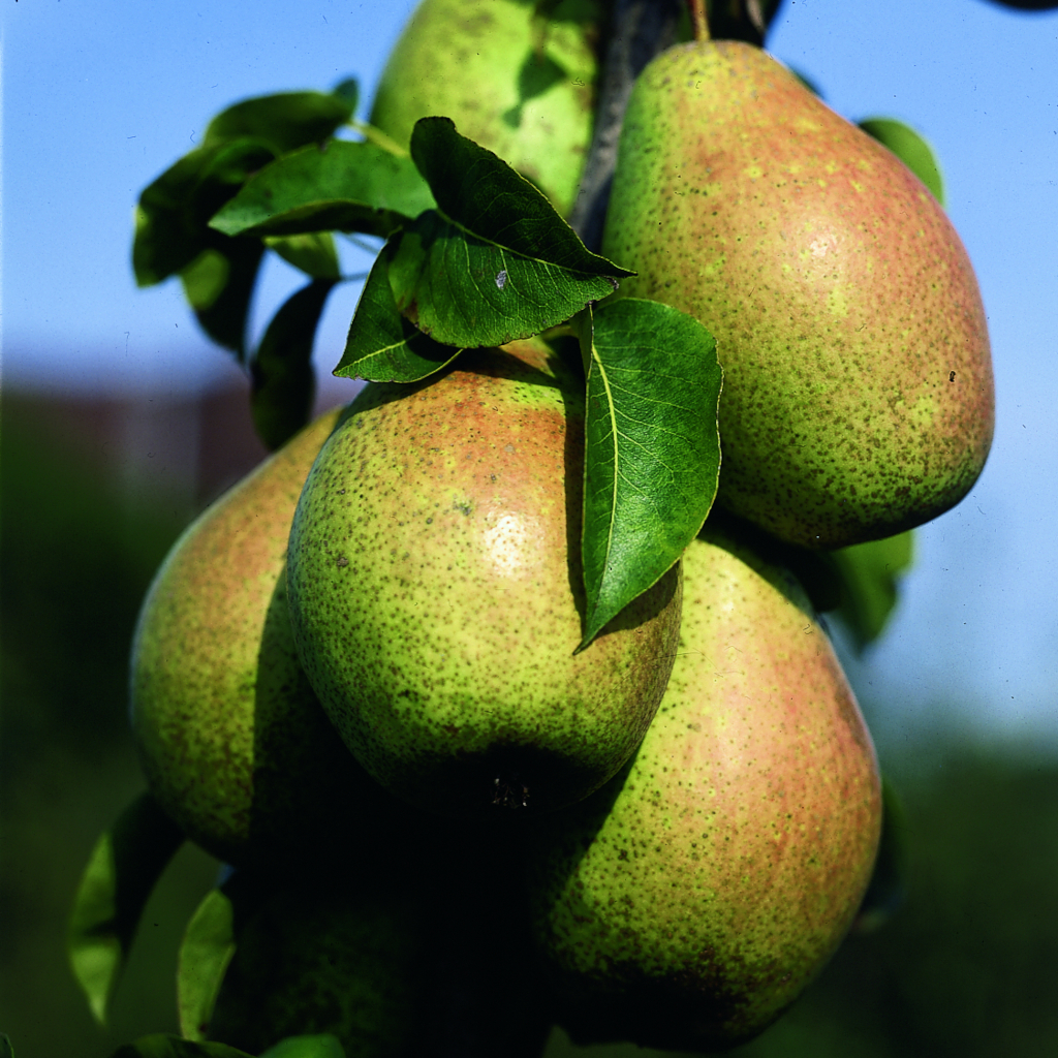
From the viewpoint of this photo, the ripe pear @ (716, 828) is 28.4 centimeters away.
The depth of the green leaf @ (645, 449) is 25.9 centimeters.
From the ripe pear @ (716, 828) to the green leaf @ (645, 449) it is 7.1 centimeters.
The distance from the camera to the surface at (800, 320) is 27.8 centimeters.
